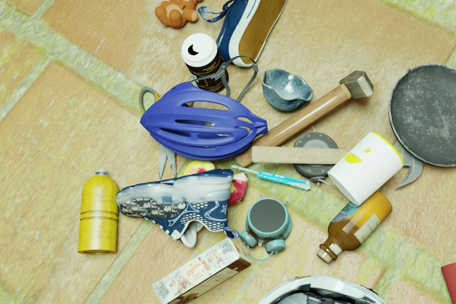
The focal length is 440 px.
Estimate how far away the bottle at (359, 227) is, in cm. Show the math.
Edge pixels: (382, 194), (321, 259)
Real size parallel to the image plane ≈ 16.2 cm
Size in the image = √((382 - 321)² + (259 - 194)²) = 89 px
Distance = focal length × real size / size in the image = 440 × 16.2 / 89 = 80.1 cm
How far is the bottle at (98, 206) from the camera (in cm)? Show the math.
Edge pixels: (100, 169), (97, 254)
Real size parallel to the image plane ≈ 16.7 cm
Size in the image = √((100 - 97)² + (254 - 169)²) = 85 px
Distance = focal length × real size / size in the image = 440 × 16.7 / 85 = 86.4 cm
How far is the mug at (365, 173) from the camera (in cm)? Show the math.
Edge pixels: (340, 191), (391, 144)
Real size parallel to the image plane ≈ 12.1 cm
Size in the image = √((391 - 340)² + (191 - 144)²) = 69 px
Distance = focal length × real size / size in the image = 440 × 12.1 / 69 = 77.2 cm
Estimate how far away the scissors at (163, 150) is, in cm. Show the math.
Edge pixels: (149, 87), (174, 176)
Real size parallel to the image plane ≈ 19.6 cm
Size in the image = √((174 - 149)² + (176 - 87)²) = 92 px
Distance = focal length × real size / size in the image = 440 × 19.6 / 92 = 93.7 cm
